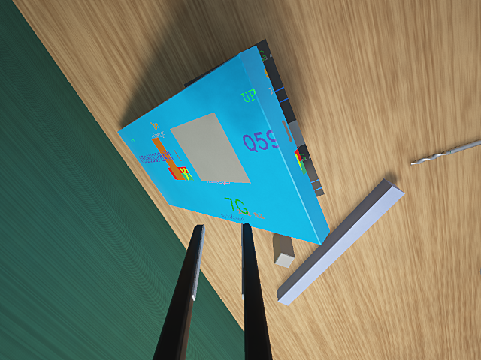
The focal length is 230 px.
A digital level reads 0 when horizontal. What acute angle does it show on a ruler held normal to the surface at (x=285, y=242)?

about 0 deg

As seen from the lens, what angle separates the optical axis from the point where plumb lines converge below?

about 27 deg

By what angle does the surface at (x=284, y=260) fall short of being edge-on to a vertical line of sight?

about 90 deg

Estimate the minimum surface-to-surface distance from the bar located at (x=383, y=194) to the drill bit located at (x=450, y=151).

about 29 mm

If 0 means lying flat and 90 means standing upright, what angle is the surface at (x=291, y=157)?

about 49 deg

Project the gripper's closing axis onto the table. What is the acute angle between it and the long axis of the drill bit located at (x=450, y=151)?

about 22 deg

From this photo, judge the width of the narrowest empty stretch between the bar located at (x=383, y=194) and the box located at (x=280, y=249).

about 49 mm

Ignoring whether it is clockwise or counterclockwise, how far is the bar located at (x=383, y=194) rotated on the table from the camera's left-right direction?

about 61 deg

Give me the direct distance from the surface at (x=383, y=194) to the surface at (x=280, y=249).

about 143 mm

